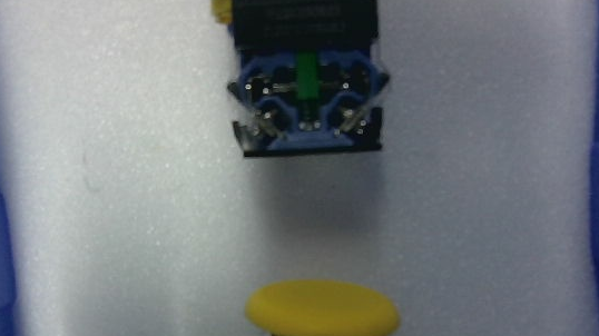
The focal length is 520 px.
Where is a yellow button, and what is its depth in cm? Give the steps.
Location: (303, 310)
Opposite edges: (246, 312), (396, 312)
Size in the image = 396 - 246 = 150 px
Real size ≈ 4.2 cm
Depth = focal length · real size / size in the image = 520 · 4.2 / 150 = 14.6 cm
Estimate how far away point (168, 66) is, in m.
0.15
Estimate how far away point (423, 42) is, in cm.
14.4
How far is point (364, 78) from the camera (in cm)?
11.7
